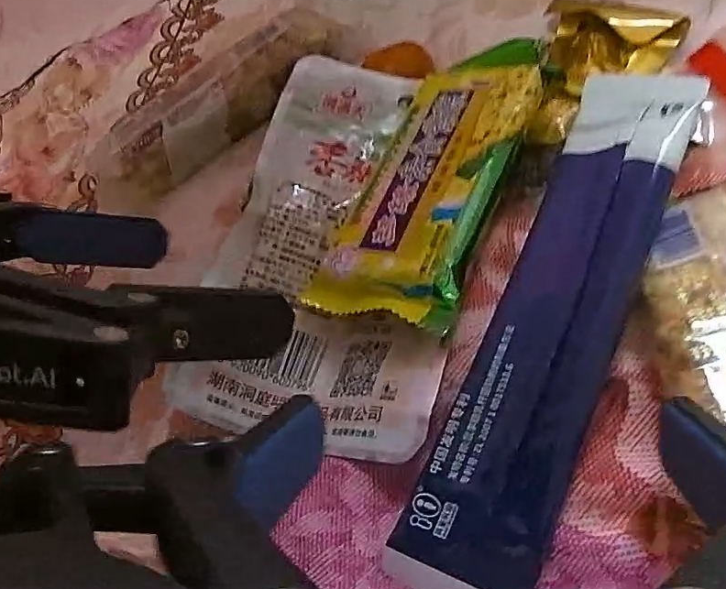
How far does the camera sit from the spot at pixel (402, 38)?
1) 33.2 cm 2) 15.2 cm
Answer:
1
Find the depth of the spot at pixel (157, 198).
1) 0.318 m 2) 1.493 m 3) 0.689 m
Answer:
1
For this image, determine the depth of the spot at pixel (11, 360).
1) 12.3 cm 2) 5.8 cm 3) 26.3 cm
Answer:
1
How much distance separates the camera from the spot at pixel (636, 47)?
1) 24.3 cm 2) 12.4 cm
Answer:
1
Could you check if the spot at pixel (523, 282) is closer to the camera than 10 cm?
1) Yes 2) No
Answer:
2
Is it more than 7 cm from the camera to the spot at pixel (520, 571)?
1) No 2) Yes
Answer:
2
